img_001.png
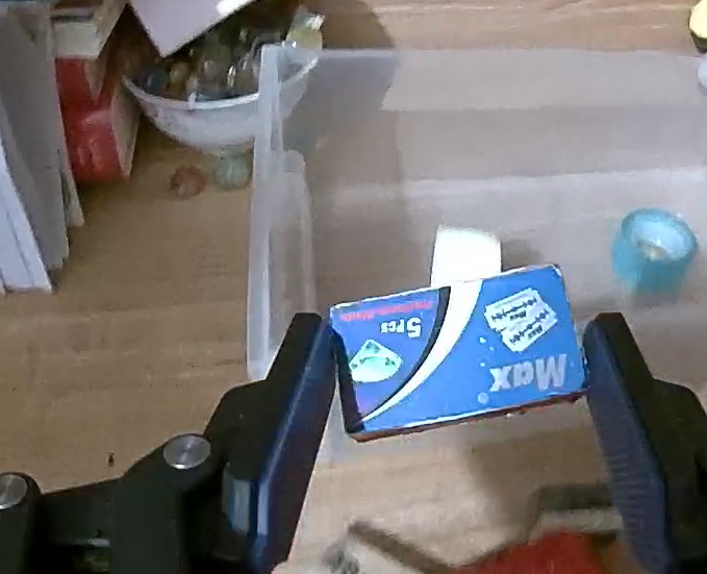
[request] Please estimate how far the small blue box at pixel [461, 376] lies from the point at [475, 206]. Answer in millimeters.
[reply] ~215 mm
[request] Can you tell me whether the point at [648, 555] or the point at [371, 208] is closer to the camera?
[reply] the point at [648, 555]
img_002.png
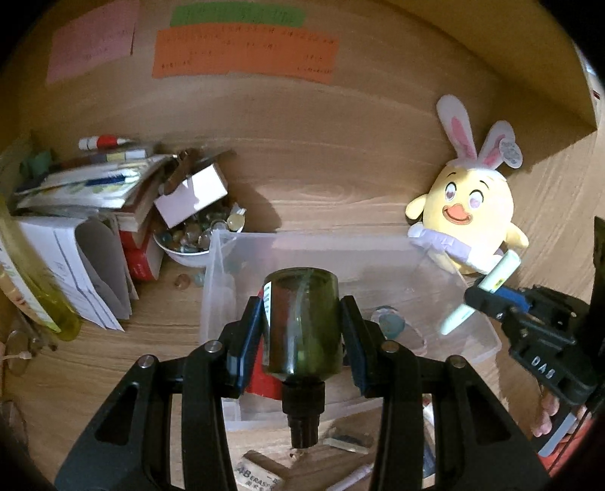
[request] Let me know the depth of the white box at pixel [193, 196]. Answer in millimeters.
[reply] ~206 mm
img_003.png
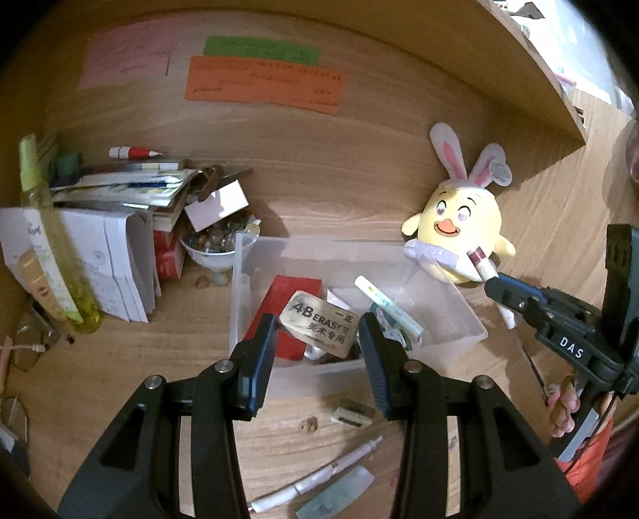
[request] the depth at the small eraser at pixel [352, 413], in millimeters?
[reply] ~180 mm
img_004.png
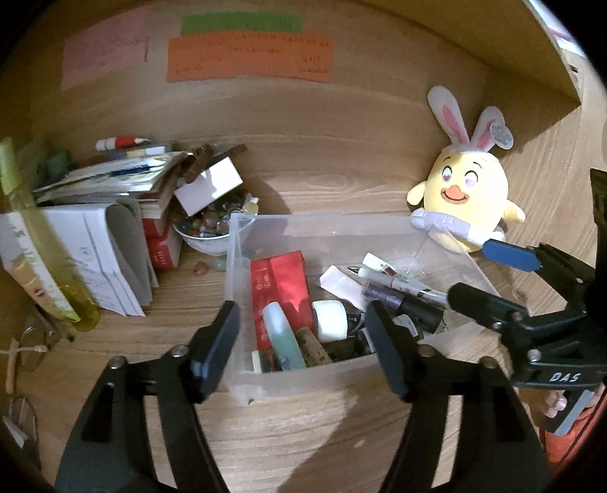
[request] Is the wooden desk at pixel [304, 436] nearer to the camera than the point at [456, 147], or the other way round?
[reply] the wooden desk at pixel [304, 436]
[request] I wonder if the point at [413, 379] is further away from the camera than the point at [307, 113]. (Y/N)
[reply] N
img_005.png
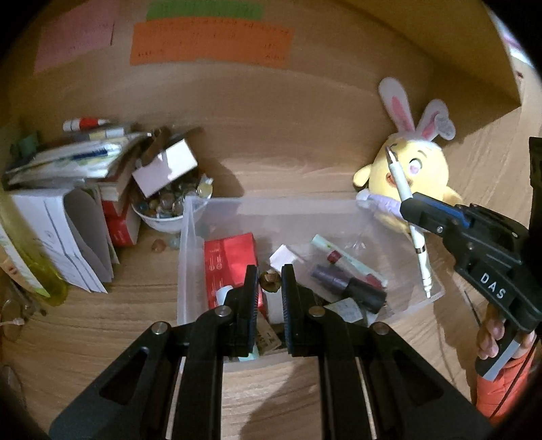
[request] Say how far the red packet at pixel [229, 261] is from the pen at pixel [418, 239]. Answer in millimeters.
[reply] ~179 mm
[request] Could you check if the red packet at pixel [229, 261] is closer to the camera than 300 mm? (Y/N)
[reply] Y
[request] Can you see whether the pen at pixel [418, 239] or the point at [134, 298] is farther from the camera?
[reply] the point at [134, 298]
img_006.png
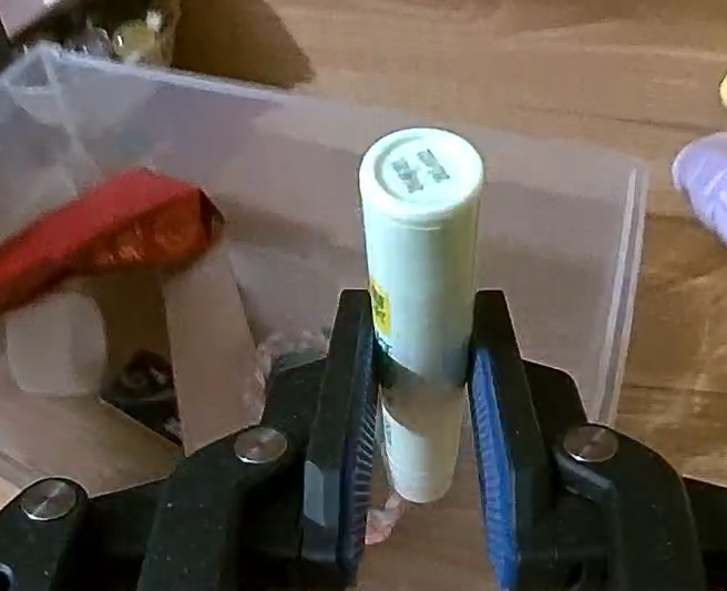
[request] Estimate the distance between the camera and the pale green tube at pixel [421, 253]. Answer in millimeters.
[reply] ~89 mm
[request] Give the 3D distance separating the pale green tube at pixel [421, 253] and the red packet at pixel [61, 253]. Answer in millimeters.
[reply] ~187 mm
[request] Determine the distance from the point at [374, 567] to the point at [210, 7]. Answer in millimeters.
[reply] ~298 mm
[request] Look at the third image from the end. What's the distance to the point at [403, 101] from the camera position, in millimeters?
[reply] ~286 mm
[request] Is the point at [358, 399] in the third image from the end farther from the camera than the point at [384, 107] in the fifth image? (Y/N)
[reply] N
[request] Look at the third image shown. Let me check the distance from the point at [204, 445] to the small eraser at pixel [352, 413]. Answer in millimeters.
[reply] ~174 mm
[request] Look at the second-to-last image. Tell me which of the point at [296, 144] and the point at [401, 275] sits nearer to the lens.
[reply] the point at [401, 275]
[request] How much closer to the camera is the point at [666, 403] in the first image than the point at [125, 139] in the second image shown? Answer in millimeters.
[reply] 103 mm
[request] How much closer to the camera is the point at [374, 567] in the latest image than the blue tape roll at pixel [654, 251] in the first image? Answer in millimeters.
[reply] 70 mm
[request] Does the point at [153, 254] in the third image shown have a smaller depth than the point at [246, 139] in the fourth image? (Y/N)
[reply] Y
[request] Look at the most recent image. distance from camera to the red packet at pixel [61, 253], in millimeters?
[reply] ~234 mm
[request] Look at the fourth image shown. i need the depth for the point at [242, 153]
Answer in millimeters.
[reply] ~288 mm
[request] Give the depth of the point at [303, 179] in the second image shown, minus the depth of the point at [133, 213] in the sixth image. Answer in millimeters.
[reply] 61 mm
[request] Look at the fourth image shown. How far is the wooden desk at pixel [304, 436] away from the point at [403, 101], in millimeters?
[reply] ~430 mm
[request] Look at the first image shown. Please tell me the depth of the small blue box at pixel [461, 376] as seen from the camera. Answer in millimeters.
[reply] ~114 mm
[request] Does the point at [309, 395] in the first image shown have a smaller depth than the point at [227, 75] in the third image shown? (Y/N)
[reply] Y
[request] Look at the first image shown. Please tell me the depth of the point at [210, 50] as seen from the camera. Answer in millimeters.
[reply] ~287 mm
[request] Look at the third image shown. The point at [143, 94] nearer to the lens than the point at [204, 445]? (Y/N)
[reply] N
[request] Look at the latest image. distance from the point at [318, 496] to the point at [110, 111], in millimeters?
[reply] ~244 mm
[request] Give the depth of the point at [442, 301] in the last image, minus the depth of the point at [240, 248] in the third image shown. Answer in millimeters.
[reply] -143 mm
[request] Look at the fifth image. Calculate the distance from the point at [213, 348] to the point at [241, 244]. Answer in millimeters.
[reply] ~159 mm
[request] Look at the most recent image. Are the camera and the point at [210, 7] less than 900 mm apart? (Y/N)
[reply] Y
